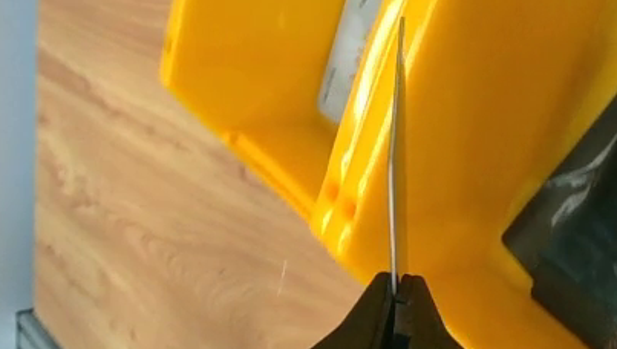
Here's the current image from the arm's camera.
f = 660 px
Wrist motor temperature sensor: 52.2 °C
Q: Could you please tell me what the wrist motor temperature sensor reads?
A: 52.2 °C
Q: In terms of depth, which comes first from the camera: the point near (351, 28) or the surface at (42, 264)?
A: point near (351, 28)
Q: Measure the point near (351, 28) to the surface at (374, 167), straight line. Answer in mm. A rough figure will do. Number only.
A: 126
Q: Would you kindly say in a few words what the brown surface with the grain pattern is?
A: A wood-look surface
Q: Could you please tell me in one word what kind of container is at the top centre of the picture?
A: Bin
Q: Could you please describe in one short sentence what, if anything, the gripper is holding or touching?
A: The gripper is holding a thin, silvery, slightly bent wire-like object.
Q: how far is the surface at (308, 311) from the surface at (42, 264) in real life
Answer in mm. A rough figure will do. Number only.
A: 413
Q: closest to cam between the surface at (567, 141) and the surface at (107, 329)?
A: surface at (567, 141)
